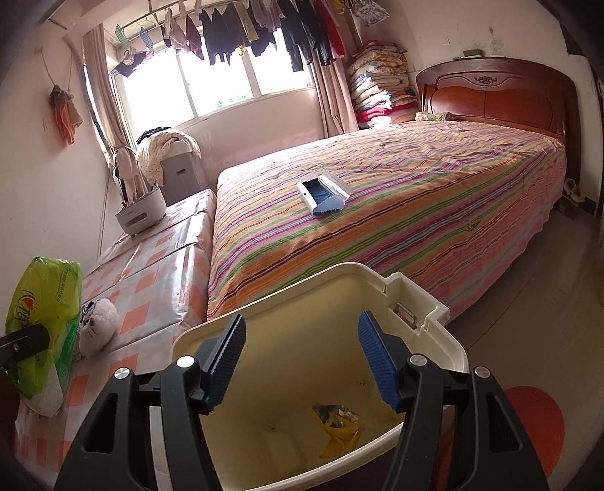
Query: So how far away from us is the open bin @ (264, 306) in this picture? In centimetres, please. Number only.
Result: 22.3
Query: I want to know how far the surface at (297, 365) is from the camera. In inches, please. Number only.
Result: 10.3
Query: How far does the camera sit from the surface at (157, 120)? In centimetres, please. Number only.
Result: 195.5
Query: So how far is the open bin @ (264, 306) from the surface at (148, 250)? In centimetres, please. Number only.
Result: 48.3
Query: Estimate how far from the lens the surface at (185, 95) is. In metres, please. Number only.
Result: 1.946
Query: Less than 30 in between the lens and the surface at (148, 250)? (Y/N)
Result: Y
